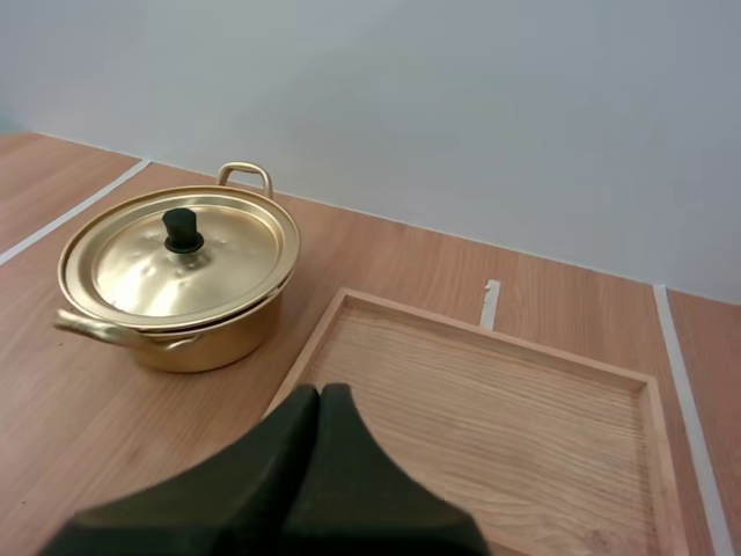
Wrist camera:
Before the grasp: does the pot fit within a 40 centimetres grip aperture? yes
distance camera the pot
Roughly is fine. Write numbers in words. thirty-one centimetres
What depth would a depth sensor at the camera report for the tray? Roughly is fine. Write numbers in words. thirty-two centimetres
